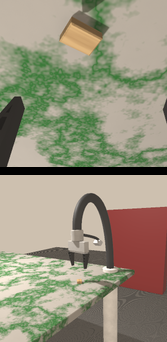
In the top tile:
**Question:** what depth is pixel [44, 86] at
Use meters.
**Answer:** 0.261 m.

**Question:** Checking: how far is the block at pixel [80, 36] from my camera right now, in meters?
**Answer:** 0.192 m.

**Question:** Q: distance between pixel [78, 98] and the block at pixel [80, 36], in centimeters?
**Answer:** 10.8 cm.

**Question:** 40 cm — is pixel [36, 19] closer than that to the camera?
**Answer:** Yes.

